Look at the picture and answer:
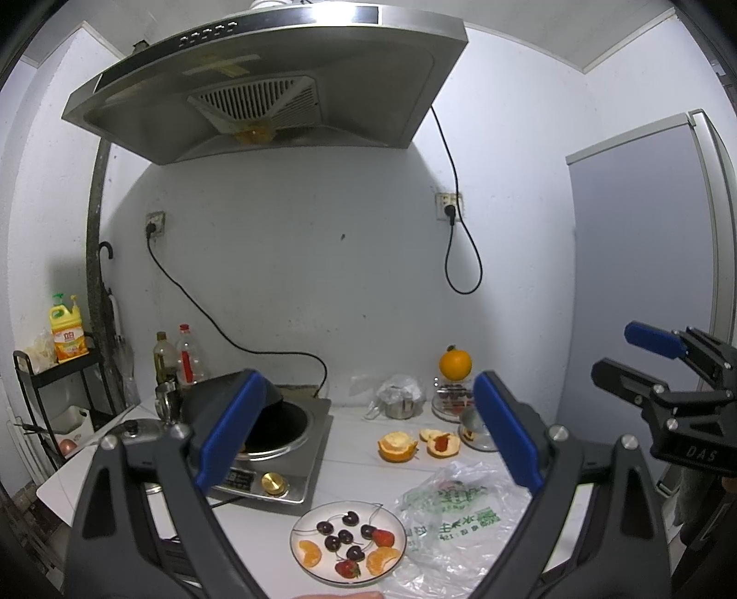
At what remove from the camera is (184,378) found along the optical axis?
0.718 meters

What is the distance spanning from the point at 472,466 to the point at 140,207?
1254 millimetres

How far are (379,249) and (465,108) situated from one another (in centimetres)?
62.6

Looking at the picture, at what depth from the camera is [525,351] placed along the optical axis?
2.969ft

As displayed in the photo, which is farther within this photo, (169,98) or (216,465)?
(169,98)

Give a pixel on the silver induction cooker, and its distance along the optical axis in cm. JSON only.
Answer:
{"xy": [276, 479], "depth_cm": 39.6}

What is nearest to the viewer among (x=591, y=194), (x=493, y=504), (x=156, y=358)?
(x=493, y=504)

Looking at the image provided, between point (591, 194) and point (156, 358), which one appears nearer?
point (591, 194)

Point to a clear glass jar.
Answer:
[449, 398]

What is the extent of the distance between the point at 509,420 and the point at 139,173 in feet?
4.066

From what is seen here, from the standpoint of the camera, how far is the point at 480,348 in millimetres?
889

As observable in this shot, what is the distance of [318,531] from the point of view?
35.1 cm

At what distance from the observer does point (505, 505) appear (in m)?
0.382

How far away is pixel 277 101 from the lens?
0.539 meters

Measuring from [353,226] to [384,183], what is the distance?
169 mm

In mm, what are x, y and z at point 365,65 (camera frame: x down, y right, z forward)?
(-461, -2, 421)

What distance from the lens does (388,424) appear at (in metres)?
0.759

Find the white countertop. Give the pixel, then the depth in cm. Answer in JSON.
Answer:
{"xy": [349, 465], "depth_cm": 56.9}

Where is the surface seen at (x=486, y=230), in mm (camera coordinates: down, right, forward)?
(-222, 394, 851)

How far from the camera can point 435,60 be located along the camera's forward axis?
0.361 meters

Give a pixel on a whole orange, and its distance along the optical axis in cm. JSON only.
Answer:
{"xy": [454, 364], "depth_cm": 73.0}
